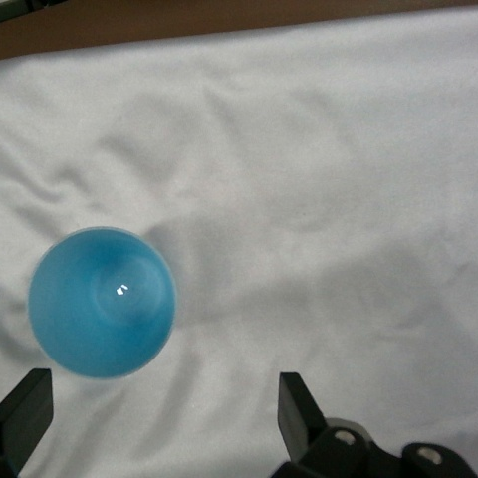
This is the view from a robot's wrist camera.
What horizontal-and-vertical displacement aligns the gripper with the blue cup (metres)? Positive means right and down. [-0.052, -0.015]
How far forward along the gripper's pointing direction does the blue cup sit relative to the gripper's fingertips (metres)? 0.111
